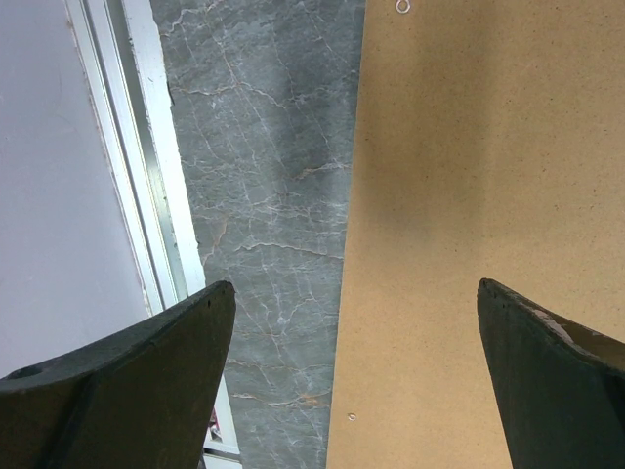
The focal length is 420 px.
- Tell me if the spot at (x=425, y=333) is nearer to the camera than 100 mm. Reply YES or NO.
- NO
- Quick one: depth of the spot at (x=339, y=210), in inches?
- about 7.2 in
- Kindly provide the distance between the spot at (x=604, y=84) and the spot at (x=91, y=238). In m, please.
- about 0.275 m
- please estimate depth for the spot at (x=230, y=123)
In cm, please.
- about 18.1 cm
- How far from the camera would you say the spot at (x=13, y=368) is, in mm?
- about 228 mm
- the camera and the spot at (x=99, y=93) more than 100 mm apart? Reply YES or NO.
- YES
